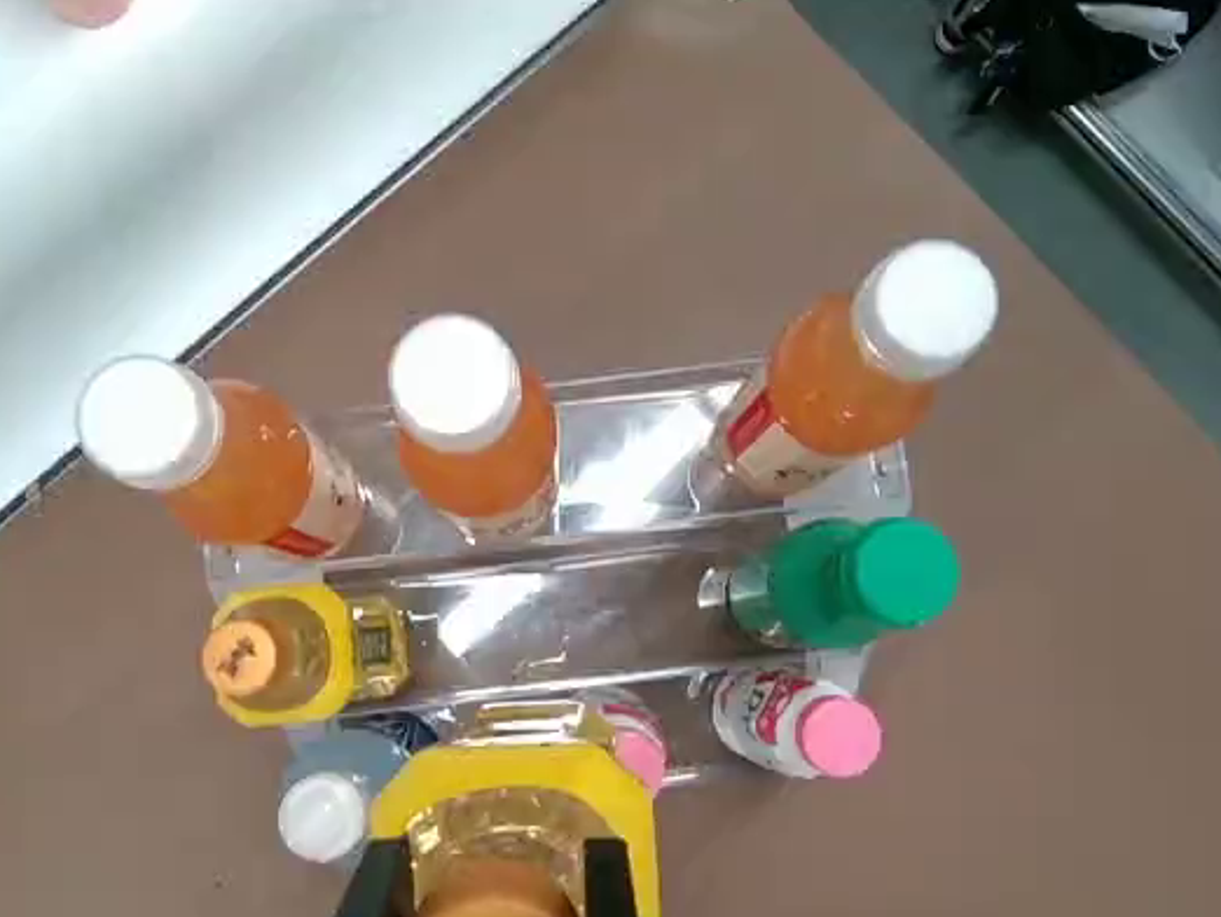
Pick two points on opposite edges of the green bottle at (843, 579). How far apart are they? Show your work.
Real size ≈ 6.0 cm
Endpoints: (843, 520), (843, 646)
Size in the image = 646 - 520 = 126 px
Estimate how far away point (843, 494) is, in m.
0.454
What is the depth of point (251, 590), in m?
0.401
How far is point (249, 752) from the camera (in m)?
0.639
